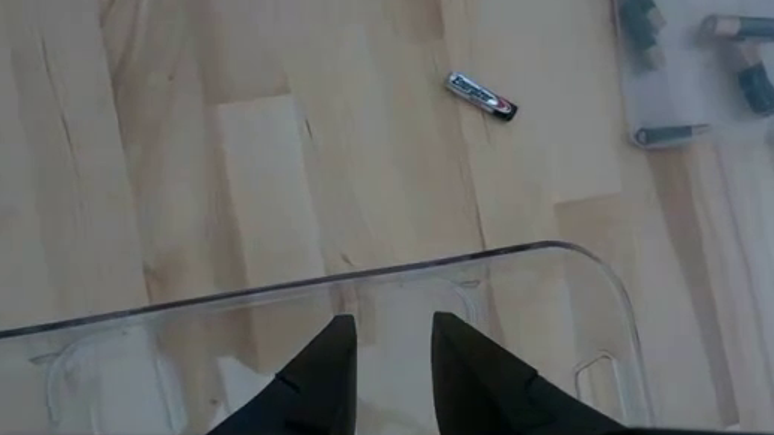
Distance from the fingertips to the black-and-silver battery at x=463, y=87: 20.4 cm.
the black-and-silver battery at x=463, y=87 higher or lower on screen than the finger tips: Higher.
